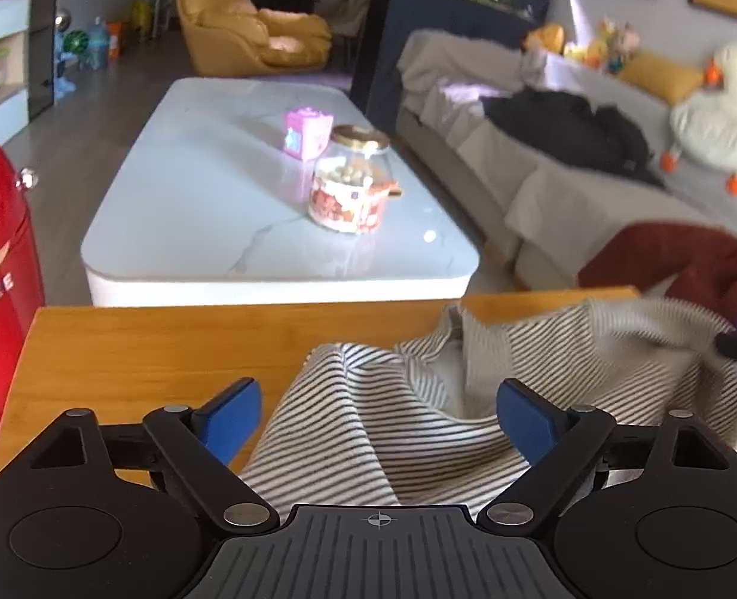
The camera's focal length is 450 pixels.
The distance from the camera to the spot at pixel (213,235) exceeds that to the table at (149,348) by 32.6 cm.
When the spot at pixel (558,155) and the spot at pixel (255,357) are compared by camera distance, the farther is the spot at pixel (558,155).
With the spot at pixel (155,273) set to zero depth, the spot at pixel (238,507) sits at -44.1 cm.
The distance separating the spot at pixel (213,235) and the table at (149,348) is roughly 35.5 cm.
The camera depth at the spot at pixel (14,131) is 163.7 cm.
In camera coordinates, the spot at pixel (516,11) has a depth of 209.6 cm.
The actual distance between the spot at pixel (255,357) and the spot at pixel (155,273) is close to 29.9 cm.
